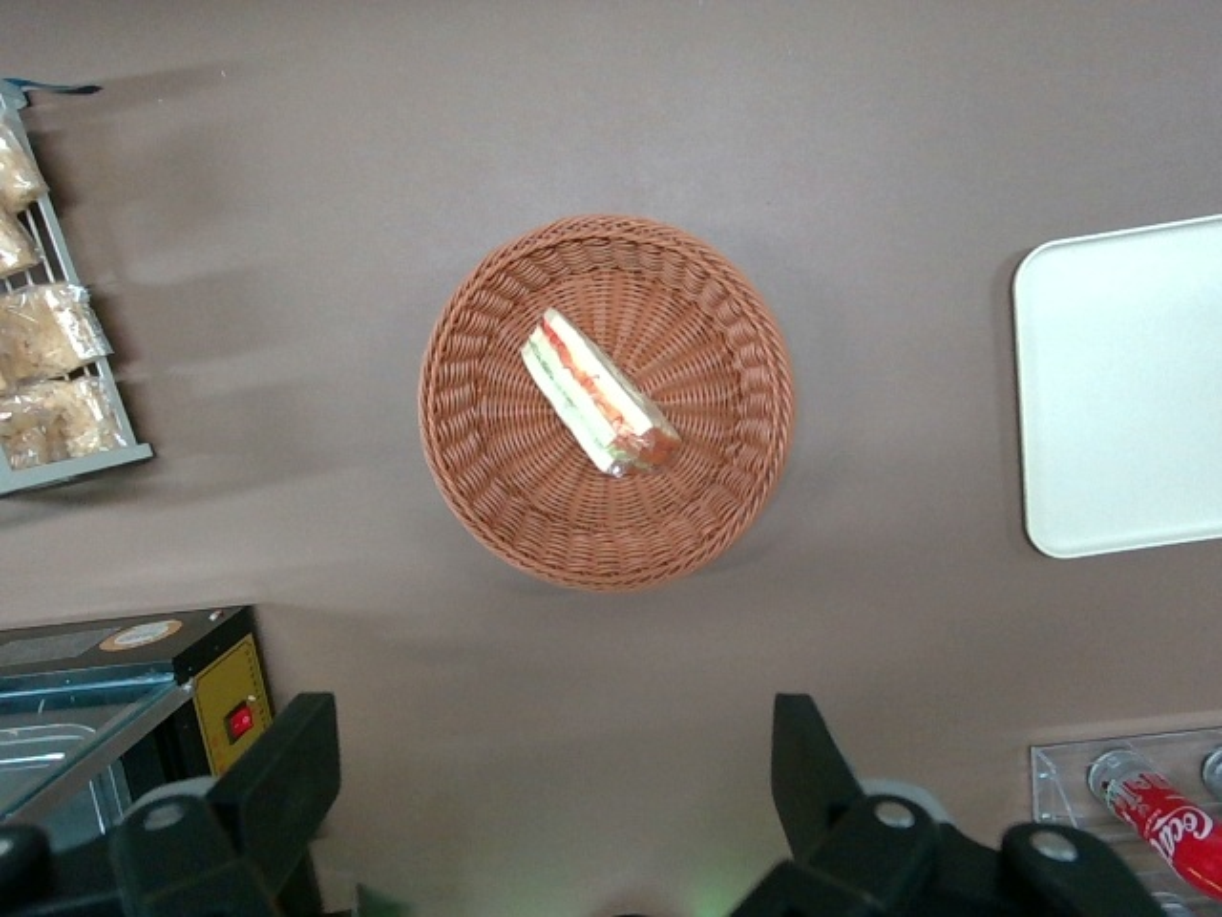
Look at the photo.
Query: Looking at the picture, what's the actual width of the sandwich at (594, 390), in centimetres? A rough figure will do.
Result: ~6 cm
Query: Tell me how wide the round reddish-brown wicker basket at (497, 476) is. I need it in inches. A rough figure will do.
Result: ~11 in
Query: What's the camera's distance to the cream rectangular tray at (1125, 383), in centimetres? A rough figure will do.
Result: ~61 cm
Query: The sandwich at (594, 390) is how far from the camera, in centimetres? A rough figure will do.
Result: ~54 cm
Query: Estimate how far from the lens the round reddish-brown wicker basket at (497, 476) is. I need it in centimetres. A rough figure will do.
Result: ~64 cm
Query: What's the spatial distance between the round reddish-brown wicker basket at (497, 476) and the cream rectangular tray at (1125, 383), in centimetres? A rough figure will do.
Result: ~53 cm
